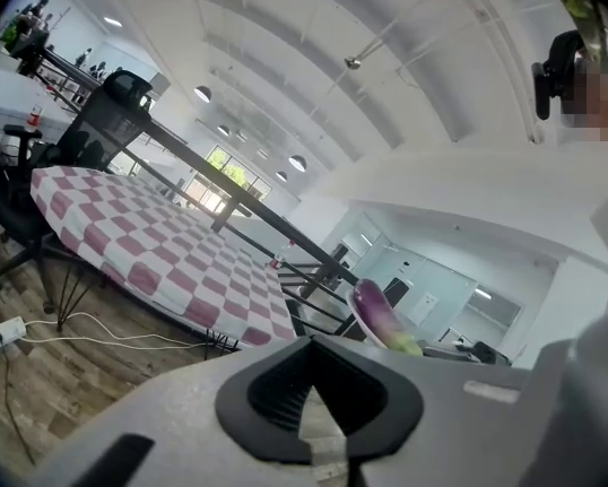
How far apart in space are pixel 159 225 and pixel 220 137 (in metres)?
6.87

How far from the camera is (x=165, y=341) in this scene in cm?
84.6

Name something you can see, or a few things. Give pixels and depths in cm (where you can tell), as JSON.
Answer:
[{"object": "table", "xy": [165, 251], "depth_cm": 48.5}, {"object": "eggplant", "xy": [382, 316], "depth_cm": 19.3}, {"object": "black office chair", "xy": [110, 109]}]

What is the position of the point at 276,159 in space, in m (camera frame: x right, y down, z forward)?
(-1.059, -3.219, 6.213)

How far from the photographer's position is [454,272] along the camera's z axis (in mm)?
2863

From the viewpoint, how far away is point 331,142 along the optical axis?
4523 mm

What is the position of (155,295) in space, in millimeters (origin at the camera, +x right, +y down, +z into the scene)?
(-405, 134, 366)

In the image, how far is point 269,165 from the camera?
6.29 metres

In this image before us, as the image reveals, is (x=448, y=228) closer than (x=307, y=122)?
Yes

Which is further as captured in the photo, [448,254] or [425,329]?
[448,254]

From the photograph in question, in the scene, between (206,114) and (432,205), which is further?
(206,114)

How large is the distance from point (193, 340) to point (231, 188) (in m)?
1.11

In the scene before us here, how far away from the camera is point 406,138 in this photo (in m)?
3.04

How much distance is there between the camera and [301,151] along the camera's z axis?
5625 millimetres

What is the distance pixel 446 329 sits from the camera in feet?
7.82

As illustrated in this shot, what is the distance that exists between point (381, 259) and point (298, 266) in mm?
2966

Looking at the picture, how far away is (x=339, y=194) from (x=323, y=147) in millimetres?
1858

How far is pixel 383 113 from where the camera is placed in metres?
2.88
